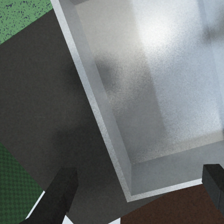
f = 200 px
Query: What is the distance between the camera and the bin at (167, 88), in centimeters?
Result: 25.8 cm
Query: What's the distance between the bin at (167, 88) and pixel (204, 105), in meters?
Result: 0.057 m
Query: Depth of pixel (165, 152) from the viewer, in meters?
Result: 0.284 m
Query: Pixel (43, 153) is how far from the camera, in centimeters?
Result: 30.7 cm
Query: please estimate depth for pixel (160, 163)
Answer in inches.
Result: 10.7 in
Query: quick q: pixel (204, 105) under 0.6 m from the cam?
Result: Yes
